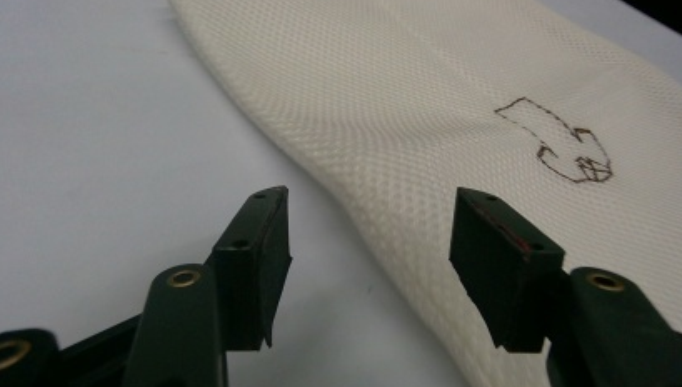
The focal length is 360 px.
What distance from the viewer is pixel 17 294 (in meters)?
0.114

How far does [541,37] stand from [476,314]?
0.916ft

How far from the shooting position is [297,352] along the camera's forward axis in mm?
118

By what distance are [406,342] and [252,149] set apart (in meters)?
0.105

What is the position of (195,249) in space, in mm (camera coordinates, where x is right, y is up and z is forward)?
(-54, -21, 135)

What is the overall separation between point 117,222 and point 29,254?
2.8 cm

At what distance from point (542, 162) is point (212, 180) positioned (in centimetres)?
17.8

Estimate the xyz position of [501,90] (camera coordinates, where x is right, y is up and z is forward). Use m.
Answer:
(0.107, 0.069, 0.243)

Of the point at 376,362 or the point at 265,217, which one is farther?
the point at 376,362

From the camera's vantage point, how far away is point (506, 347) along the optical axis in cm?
7.5

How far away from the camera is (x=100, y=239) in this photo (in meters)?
0.130

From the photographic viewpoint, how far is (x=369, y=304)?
0.438 feet

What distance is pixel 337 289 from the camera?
5.30 inches

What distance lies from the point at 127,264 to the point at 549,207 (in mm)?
194

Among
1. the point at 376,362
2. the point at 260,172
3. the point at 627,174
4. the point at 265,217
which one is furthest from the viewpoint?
the point at 627,174

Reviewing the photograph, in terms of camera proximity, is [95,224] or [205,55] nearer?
[95,224]

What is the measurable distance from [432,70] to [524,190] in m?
0.101

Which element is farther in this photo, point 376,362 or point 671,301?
point 671,301

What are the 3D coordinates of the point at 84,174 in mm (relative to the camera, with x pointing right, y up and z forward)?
(-103, 8, 143)

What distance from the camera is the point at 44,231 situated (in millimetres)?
127

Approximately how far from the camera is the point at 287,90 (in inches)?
7.69

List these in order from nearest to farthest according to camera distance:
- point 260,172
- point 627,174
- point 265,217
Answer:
point 265,217 < point 260,172 < point 627,174

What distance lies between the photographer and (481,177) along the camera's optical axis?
0.180 metres
